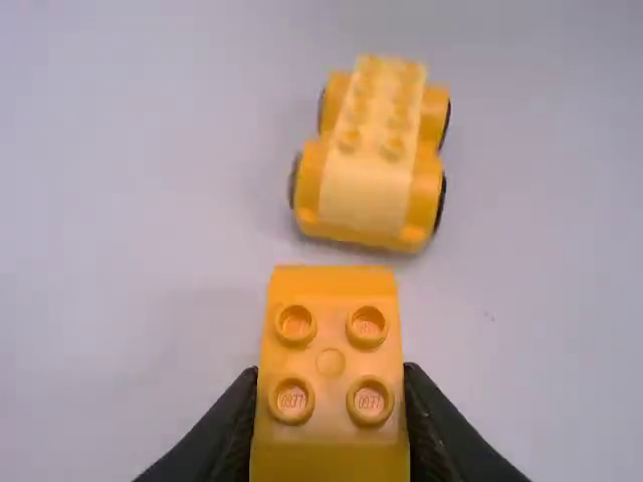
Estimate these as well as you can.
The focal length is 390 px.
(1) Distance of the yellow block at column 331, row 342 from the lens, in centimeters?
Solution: Approximately 8.9 cm.
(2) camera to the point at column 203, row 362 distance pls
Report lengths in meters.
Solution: It's 0.142 m away.
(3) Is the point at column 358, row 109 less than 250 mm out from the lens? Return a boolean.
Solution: True
